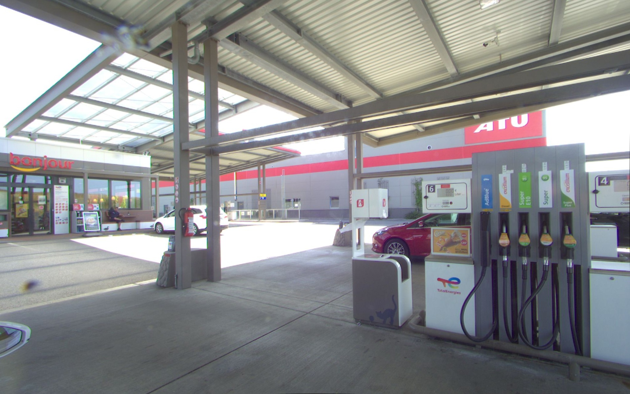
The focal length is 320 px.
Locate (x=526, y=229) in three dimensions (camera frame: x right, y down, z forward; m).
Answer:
(2.08, 0.25, 3.18)

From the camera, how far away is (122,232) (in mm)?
17054

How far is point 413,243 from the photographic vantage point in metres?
8.10

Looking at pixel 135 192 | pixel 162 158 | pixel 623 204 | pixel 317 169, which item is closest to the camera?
pixel 623 204

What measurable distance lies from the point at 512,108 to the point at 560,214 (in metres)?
1.35

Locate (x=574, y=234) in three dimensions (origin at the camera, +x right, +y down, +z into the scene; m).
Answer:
(2.37, 0.28, 2.95)

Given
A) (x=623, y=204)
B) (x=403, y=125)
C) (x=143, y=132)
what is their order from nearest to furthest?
(x=623, y=204)
(x=403, y=125)
(x=143, y=132)

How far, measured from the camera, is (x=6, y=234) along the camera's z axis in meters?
14.2

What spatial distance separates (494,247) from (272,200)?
1469 inches

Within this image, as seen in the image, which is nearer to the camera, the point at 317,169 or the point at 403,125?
the point at 403,125

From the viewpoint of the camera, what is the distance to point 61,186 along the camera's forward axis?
16.3 m

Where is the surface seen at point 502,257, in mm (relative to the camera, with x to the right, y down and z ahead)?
(1863, 522, 3204)

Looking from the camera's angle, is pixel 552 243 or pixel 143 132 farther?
pixel 143 132

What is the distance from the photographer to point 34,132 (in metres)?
15.5

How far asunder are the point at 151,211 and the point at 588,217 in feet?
70.3

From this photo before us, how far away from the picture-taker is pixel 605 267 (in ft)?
9.83

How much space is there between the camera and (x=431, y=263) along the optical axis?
834 centimetres

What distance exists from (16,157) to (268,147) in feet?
46.5

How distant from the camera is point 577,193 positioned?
116 inches

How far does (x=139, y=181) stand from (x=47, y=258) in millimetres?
12445

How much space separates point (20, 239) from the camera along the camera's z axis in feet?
44.7

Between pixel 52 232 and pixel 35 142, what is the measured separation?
426 centimetres

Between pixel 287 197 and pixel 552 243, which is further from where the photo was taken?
pixel 287 197
